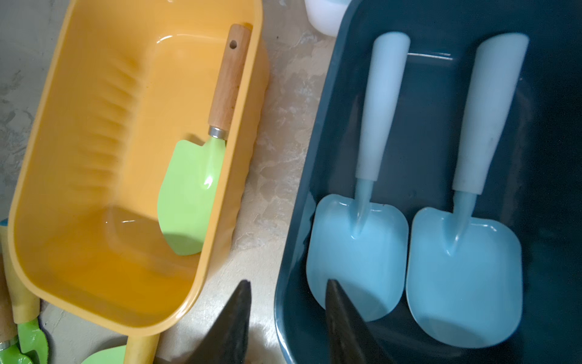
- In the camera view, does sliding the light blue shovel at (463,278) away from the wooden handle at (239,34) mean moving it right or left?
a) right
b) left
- a
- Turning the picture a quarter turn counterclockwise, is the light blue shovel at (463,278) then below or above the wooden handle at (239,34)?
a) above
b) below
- a
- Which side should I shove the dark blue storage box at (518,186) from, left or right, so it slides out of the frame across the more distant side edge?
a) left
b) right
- b
